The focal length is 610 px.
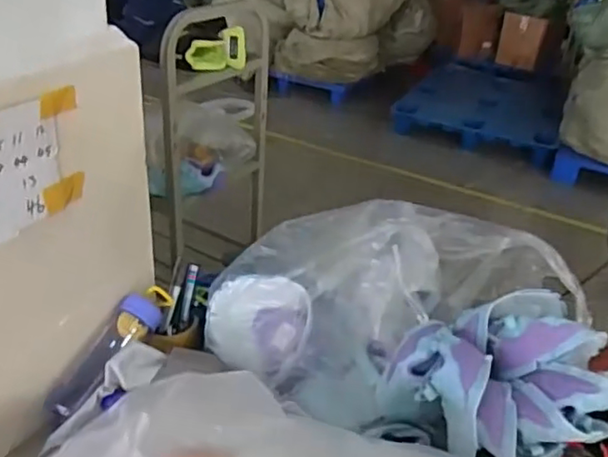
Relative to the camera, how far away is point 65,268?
2.397 ft

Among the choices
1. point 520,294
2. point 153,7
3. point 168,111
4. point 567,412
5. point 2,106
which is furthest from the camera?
point 153,7

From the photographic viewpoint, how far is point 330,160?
277.9cm

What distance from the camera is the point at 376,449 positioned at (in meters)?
0.628

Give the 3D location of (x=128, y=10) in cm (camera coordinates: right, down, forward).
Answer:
(-34.6, -43.0, 120.6)

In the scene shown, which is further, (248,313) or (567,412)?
(248,313)

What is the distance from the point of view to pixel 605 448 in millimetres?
746

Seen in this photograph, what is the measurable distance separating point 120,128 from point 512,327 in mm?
542

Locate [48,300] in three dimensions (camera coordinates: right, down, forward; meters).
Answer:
(-0.301, 0.085, 0.719)

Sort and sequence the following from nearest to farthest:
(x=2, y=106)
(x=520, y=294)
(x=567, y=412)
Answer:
(x=2, y=106) < (x=567, y=412) < (x=520, y=294)

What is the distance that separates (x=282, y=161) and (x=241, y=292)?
6.026ft

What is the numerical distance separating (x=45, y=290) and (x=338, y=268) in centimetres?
36.7

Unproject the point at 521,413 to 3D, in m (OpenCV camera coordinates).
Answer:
(0.247, 0.209, 0.691)

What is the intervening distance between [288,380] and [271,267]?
170 millimetres

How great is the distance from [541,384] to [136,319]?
1.734 feet

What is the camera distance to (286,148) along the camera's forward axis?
264.9 cm

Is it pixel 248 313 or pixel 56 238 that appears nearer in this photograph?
pixel 56 238

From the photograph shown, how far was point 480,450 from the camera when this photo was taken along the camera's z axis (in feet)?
2.270

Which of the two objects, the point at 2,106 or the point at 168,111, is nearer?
the point at 2,106

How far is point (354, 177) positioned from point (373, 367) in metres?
2.144

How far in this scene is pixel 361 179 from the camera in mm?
2924

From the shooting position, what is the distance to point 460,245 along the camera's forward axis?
903 mm

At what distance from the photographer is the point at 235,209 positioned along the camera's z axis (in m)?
1.444
